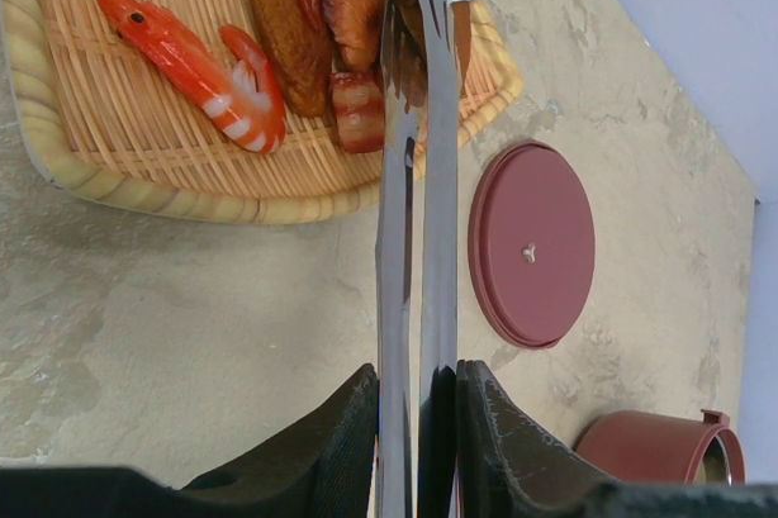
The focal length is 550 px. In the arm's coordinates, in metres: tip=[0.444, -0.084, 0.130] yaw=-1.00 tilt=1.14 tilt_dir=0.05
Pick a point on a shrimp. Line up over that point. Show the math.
Shrimp: pixel (235, 94)
Going straight down, the gripper lands at: (228, 347)
Error right in the picture ~ -0.018 m
Error up in the picture ~ 0.095 m
Picture right, in the arm's axes = (cos(yaw), sin(yaw)) = (cos(-1.00), sin(-1.00)) = (0.540, -0.841)
Picture up, in the arm's axes = (-sin(yaw), cos(yaw)) = (0.841, 0.540)
Move = error right * picture right + error up * picture up = -0.018 * (0.540, -0.841) + 0.095 * (0.841, 0.540) = (0.070, 0.066) m
Target = tip + move = (0.444, -0.084) + (0.070, 0.066) = (0.514, -0.018) m
Distance to move = sqrt(0.070**2 + 0.066**2) = 0.096 m
Lined up before moving (within 0.02 m)? 0.096 >= 0.02, so no
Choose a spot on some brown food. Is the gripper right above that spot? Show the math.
Brown food: pixel (298, 47)
Going straight down, the gripper lands at: (228, 347)
Error right in the picture ~ 0.011 m
Error up in the picture ~ 0.125 m
Picture right, in the arm's axes = (cos(yaw), sin(yaw)) = (cos(-1.00), sin(-1.00)) = (0.540, -0.841)
Picture up, in the arm's axes = (-sin(yaw), cos(yaw)) = (0.841, 0.540)
Move = error right * picture right + error up * picture up = 0.011 * (0.540, -0.841) + 0.125 * (0.841, 0.540) = (0.111, 0.058) m
Target = tip + move = (0.444, -0.084) + (0.111, 0.058) = (0.555, -0.026) m
Distance to move = sqrt(0.111**2 + 0.058**2) = 0.125 m
Lined up (within 0.02 m)? 0.125 >= 0.02, so no
